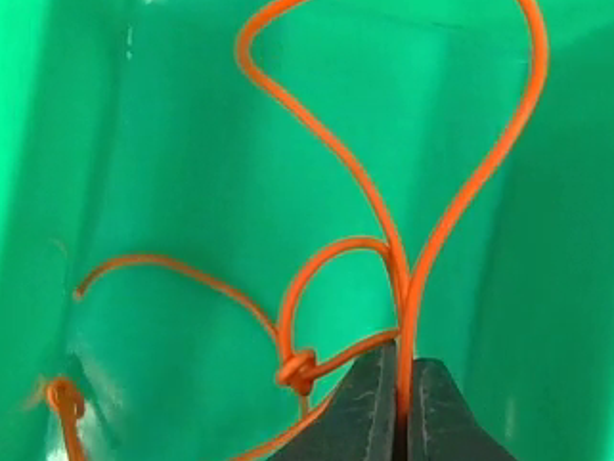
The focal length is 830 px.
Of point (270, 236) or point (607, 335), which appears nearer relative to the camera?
point (607, 335)

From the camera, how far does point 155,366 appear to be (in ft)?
0.662

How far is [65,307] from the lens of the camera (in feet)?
0.618

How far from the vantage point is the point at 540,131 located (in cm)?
19.6

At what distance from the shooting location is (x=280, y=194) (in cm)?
20.6

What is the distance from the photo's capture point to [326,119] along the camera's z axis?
207 millimetres

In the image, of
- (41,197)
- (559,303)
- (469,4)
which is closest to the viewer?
(41,197)

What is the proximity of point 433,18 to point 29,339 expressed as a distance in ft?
0.392

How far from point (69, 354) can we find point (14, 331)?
0.057 m

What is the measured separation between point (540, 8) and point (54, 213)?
103mm

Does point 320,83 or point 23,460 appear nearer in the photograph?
point 23,460

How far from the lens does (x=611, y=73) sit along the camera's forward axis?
16.5 centimetres

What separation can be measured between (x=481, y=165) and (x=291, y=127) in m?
0.047

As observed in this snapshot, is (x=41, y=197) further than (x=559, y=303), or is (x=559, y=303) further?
(x=559, y=303)

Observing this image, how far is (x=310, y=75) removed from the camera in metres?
0.206

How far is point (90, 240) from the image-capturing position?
0.650 feet

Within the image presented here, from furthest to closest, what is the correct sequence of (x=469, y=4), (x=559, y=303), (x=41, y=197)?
(x=469, y=4) > (x=559, y=303) > (x=41, y=197)

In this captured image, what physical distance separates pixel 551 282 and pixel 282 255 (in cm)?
6.6

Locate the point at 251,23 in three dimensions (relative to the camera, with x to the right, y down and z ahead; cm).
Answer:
(-1.2, -4.8, 19.9)

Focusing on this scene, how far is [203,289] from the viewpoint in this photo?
0.204 metres

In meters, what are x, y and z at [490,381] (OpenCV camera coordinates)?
(0.046, 0.038, 0.203)

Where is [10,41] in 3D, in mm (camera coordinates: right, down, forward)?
(-41, -26, 123)

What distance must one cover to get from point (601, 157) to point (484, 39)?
59mm
